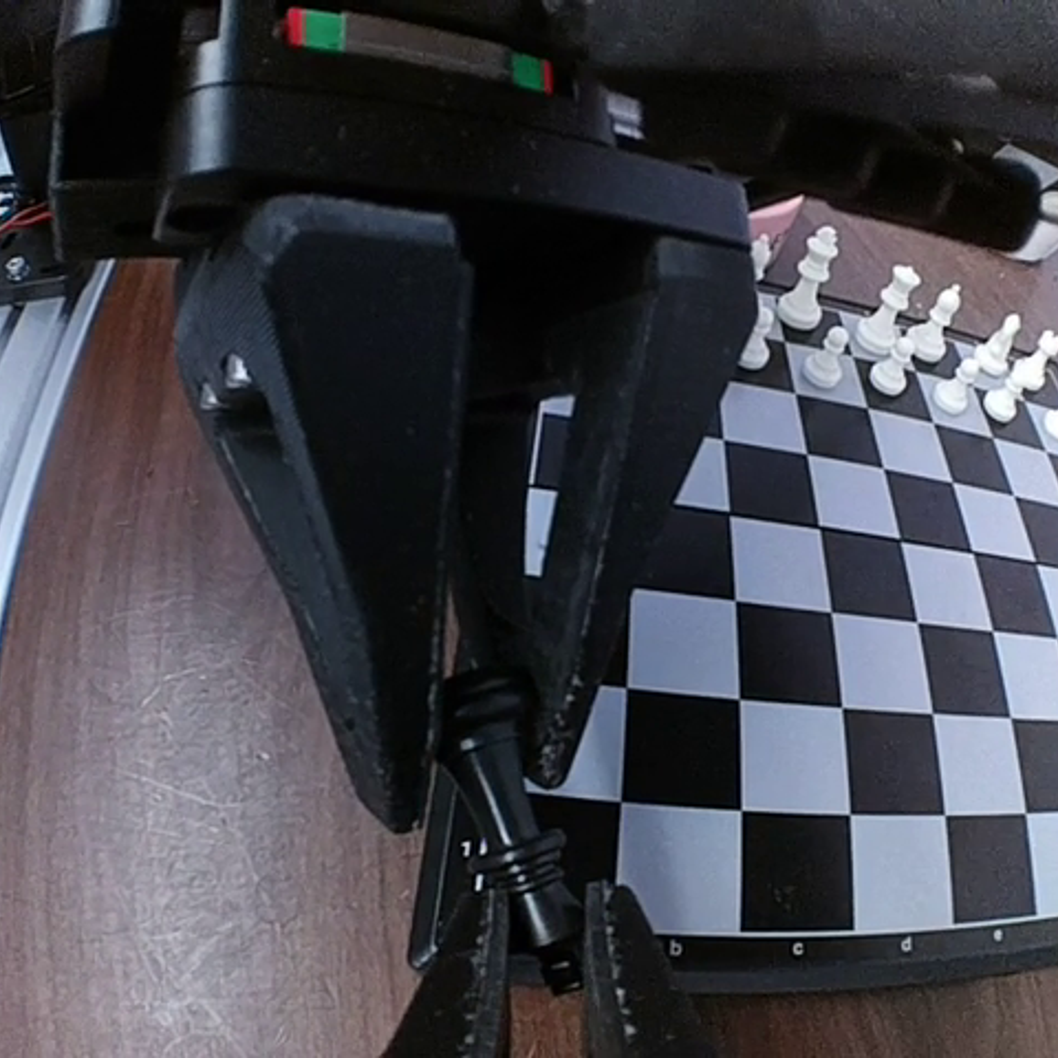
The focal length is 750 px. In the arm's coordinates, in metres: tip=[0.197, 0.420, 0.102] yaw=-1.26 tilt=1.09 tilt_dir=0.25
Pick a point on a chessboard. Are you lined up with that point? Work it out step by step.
Chessboard: at (891, 688)
Going straight down, the gripper lands at: (505, 971)
Gap right in the picture ≈ 0.111 m
Gap up in the picture ≈ 0.071 m
Picture right, in the arm's axes = (cos(yaw), sin(yaw)) = (cos(-1.26), sin(-1.26)) = (0.306, -0.952)
Picture up, in the arm's axes = (-sin(yaw), cos(yaw)) = (0.952, 0.306)
Move = gap right × picture right + gap up × picture up = 0.111 × (0.306, -0.952) + 0.071 × (0.952, 0.306) = (0.102, -0.084) m
Goal = tip + move = (0.197, 0.420) + (0.102, -0.084) = (0.299, 0.336) m
Length of the move = √(0.102² + (-0.084)²) = 0.132 m
Lined up (within 0.02 m)? 0.132 ≥ 0.02, so no
